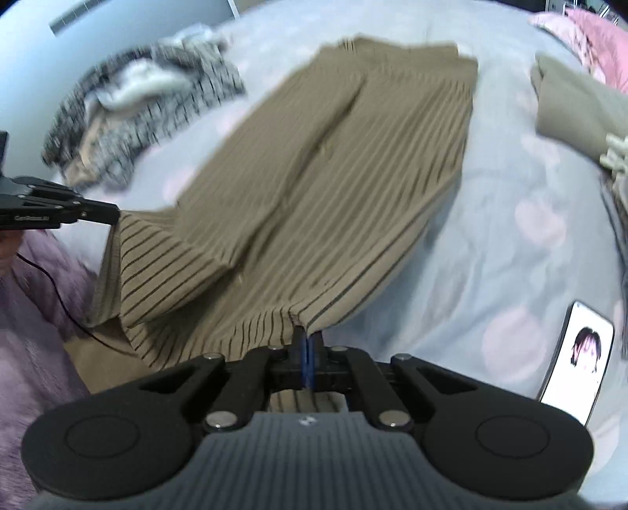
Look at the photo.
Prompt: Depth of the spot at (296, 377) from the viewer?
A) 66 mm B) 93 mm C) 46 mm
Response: B) 93 mm

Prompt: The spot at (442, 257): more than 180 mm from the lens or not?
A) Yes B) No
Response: A) Yes

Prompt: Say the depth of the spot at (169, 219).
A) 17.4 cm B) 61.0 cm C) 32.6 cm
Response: C) 32.6 cm

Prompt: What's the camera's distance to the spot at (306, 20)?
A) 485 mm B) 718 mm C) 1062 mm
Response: B) 718 mm

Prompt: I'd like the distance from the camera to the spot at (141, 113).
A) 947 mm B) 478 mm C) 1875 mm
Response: B) 478 mm

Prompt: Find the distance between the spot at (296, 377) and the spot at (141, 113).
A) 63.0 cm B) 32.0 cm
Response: A) 63.0 cm

